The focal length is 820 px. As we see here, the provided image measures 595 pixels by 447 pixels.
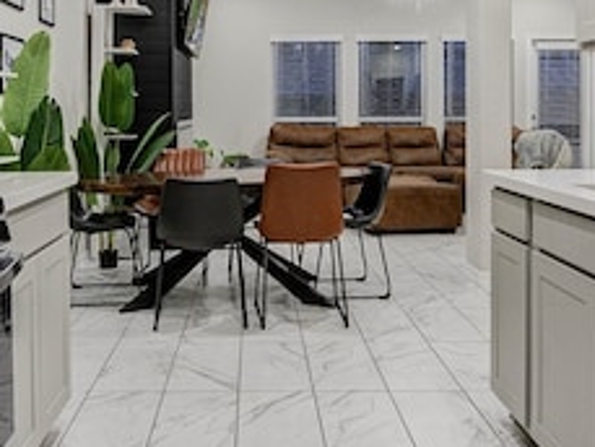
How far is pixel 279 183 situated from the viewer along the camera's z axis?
14.3 ft

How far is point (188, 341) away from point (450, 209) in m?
4.43

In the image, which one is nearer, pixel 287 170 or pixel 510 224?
pixel 510 224

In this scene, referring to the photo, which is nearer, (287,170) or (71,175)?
(71,175)

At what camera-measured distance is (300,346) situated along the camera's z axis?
4063mm

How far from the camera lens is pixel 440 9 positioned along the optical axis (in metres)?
10.2

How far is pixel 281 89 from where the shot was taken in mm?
10224

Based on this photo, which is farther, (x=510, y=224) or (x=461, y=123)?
(x=461, y=123)

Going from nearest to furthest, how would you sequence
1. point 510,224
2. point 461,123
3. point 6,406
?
point 6,406
point 510,224
point 461,123

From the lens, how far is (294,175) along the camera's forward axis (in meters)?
4.32

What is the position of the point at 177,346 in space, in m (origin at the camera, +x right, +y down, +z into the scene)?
(-0.58, 0.59, 4.01)

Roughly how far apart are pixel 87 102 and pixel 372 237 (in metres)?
2.94

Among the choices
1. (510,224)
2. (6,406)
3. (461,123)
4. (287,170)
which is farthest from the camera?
(461,123)

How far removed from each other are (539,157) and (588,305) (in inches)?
238

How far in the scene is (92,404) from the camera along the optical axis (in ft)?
10.6

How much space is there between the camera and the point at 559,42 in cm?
1064

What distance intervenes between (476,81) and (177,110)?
9.48 feet

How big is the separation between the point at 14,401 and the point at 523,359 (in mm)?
1564

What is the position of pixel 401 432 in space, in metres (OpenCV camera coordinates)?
(0.36, 0.74, 2.98)

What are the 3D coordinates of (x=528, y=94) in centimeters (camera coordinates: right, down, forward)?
(297, -168, 1066)

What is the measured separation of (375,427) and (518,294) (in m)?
0.73

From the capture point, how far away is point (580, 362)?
224 cm

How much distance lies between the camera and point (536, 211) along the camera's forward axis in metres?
2.56
